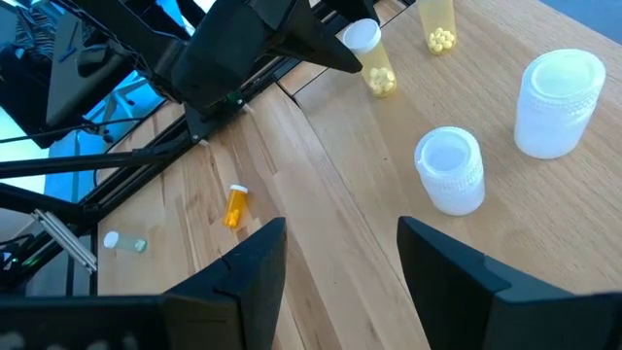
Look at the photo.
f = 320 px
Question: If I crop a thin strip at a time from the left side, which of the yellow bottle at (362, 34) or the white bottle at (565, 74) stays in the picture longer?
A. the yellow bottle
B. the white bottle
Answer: B

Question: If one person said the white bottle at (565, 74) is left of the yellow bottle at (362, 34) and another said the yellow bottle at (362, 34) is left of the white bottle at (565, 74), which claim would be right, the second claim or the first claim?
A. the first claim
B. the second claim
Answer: B

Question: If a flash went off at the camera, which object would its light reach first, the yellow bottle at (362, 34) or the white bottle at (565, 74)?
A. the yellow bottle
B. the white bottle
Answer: B

